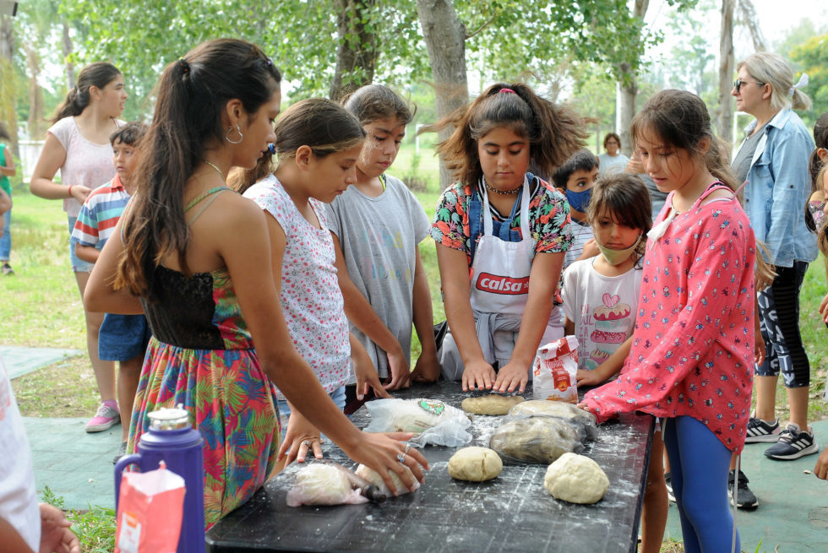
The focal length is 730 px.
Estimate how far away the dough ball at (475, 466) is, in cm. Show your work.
Edges: (447, 464), (502, 464)
Physical size: about 12.7 cm
Apparent size = 502 - 447 = 55 px
Distance = focal length * physical size / apparent size = 730 * 12.7 / 55 = 168.6 cm
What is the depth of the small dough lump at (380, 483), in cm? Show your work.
Edges: (354, 472), (419, 486)
Physical size: about 14.4 cm
Apparent size = sqrt((419 - 354)^2 + (486 - 472)^2) = 66 px
Distance = focal length * physical size / apparent size = 730 * 14.4 / 66 = 159.3 cm
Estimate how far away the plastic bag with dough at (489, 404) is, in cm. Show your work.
Edges: (461, 401), (523, 401)
Physical size: about 19.1 cm
Apparent size = 523 - 461 = 62 px
Distance = focal length * physical size / apparent size = 730 * 19.1 / 62 = 224.9 cm
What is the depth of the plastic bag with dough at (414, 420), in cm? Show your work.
Edges: (364, 429), (471, 429)
Physical size: about 29.9 cm
Apparent size = 471 - 364 = 107 px
Distance = focal length * physical size / apparent size = 730 * 29.9 / 107 = 204.0 cm
